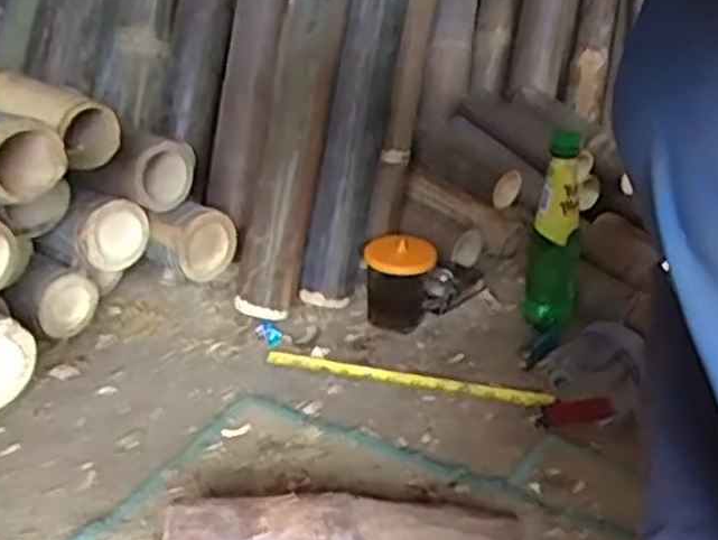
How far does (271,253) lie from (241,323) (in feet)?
0.28

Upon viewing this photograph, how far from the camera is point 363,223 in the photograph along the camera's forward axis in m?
0.97

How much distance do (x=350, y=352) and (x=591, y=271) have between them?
0.29m

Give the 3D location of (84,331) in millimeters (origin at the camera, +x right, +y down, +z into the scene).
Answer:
(-292, 65, 920)

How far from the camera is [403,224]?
106.5cm

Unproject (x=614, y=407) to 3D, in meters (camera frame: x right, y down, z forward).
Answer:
(0.241, 0.129, 0.800)

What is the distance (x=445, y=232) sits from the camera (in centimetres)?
104.2

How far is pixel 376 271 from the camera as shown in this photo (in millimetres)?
909

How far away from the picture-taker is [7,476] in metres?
0.72

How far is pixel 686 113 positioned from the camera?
0.22 metres

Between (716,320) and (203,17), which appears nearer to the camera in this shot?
(716,320)

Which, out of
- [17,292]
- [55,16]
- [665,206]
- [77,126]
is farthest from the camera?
[55,16]

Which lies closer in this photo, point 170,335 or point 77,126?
point 77,126

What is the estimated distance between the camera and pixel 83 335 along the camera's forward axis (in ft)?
3.00

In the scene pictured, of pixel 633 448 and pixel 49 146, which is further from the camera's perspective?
pixel 633 448

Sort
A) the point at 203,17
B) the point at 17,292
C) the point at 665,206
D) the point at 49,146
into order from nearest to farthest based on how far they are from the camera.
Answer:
the point at 665,206 < the point at 49,146 < the point at 17,292 < the point at 203,17

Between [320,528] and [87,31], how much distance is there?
824 mm

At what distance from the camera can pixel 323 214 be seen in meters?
0.93

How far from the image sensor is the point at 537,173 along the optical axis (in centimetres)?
113.2

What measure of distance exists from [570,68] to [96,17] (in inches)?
26.34

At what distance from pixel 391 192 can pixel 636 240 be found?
1.003 ft

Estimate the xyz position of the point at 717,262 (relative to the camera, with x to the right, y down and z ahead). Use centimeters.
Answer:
(10.1, -0.2, 23.9)

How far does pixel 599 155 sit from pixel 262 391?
1.736 feet
